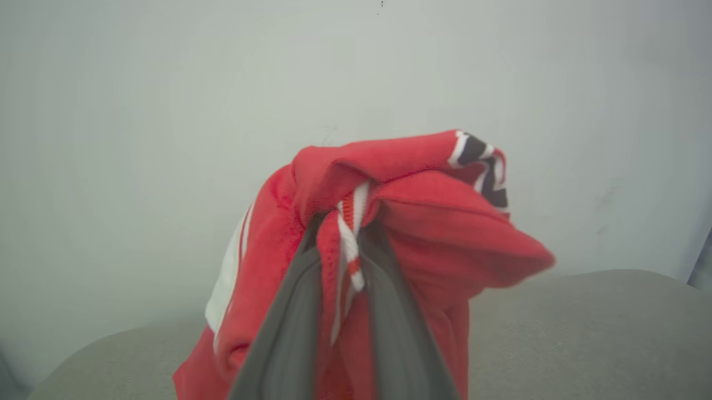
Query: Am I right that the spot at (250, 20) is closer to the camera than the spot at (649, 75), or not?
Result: yes
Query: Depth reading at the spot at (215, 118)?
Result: 48.9cm
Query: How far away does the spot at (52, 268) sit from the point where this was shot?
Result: 52.3cm
